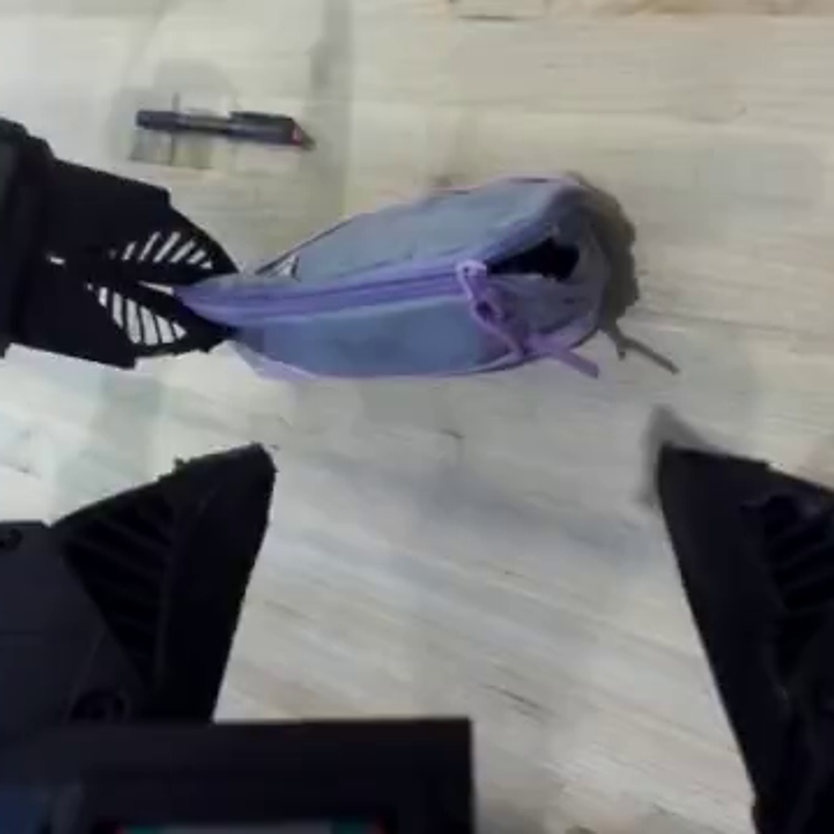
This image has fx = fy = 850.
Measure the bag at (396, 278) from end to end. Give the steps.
Real span ≈ 18.7 cm
Edges: (204, 281), (607, 276)
Span in the image = sqrt((607 - 204)^2 + (281 - 276)^2) = 403 px
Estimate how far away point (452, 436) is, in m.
0.444
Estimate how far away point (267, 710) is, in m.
0.514
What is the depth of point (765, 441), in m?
0.368
